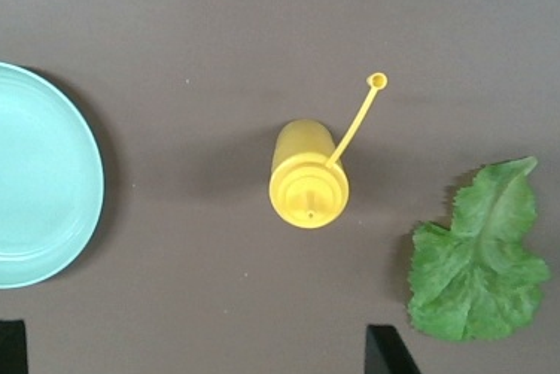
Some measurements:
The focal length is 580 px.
Looking down the gripper's axis, the fingertips are behind the leaf at (475, 277) by twelve inches.
In the left-right direction, the leaf at (475, 277) is displaced from the claw by eight inches to the right.
